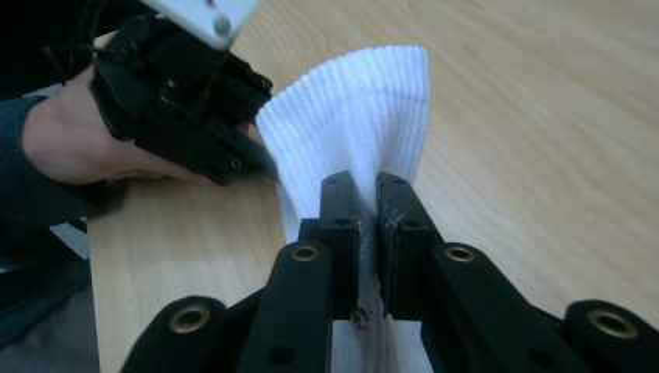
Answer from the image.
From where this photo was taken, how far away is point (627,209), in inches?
From the lens, point (627,209) is about 8.2 inches away.
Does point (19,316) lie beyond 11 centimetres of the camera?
yep
